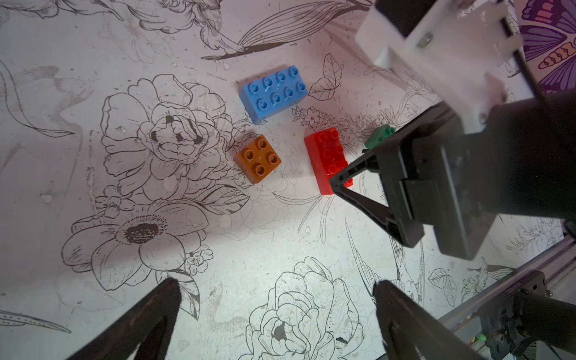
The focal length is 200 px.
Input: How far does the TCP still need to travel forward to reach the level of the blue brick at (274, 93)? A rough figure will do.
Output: 15 centimetres.
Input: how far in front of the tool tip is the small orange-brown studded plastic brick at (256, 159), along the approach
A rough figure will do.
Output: 11 centimetres.
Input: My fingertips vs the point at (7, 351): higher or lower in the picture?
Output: Higher.
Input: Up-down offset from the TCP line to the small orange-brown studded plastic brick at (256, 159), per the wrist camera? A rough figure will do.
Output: Up 2 centimetres.
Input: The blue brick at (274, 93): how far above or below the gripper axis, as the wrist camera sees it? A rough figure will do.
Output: Up 7 centimetres.
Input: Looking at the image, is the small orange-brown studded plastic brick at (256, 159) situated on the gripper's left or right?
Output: Left.
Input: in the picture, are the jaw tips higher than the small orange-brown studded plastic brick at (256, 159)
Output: No.
